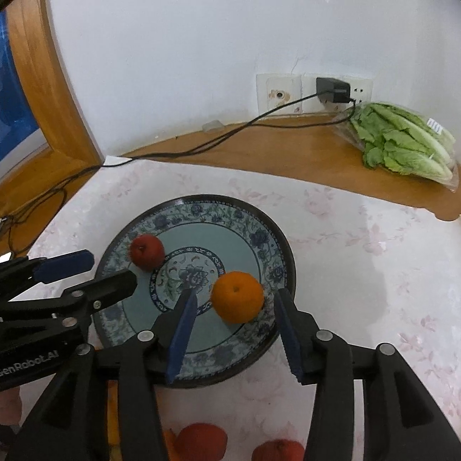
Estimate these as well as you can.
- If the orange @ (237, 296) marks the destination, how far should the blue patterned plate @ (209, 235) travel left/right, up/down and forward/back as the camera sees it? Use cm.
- Right 2.5 cm, then down 3.9 cm, then back 6.8 cm
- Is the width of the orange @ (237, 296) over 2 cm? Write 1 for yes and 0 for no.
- 1
